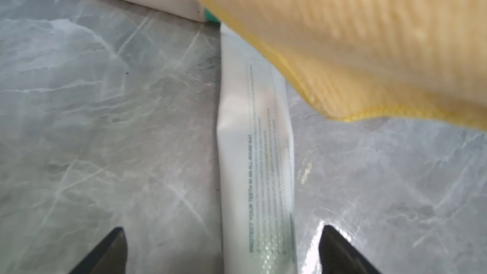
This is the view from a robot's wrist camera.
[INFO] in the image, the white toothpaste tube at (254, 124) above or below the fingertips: above
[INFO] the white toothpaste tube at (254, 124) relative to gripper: right: 17 mm / up: 17 mm / forward: 53 mm
